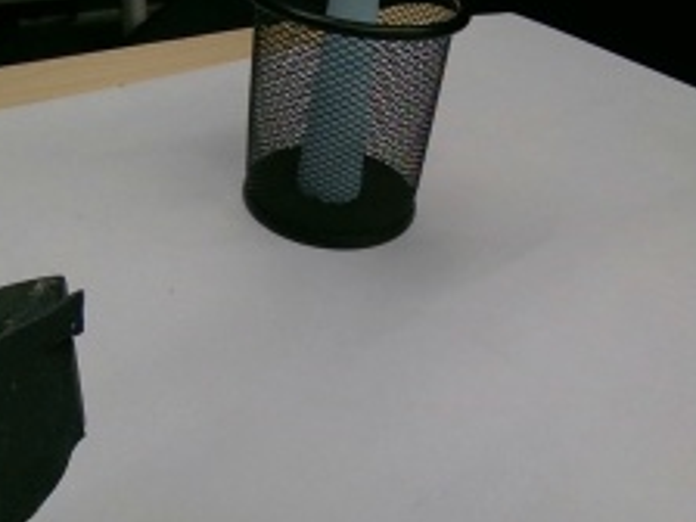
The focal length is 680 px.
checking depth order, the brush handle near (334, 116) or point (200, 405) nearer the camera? point (200, 405)
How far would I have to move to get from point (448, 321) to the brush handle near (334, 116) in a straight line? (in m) 0.093
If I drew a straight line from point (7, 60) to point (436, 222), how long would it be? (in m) 1.867
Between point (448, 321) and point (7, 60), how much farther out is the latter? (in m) 1.579
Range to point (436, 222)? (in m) 0.329
